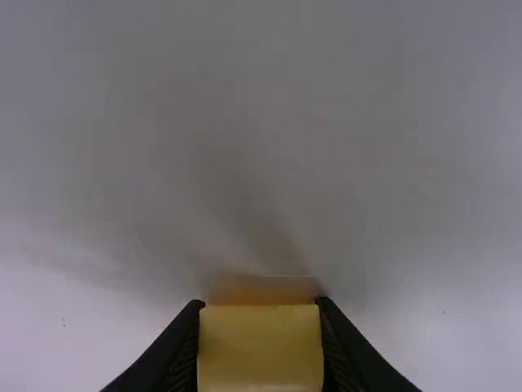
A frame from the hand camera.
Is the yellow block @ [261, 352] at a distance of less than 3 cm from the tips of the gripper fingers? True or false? true
